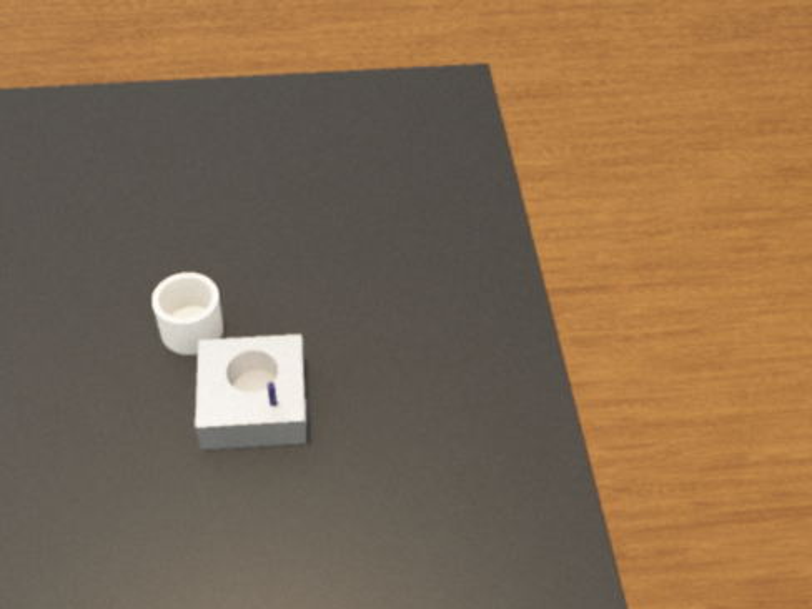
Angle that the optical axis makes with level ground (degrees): 51°
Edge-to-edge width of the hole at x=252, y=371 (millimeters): 44 mm
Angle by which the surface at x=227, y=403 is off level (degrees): 0°
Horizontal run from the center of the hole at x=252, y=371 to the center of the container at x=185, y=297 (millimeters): 95 mm
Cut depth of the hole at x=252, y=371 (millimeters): 29 mm
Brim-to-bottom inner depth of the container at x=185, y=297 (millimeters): 42 mm
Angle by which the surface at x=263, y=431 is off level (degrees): 89°
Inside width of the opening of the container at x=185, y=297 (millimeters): 48 mm
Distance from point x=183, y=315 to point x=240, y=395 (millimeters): 130 mm
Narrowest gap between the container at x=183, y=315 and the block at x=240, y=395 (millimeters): 14 mm
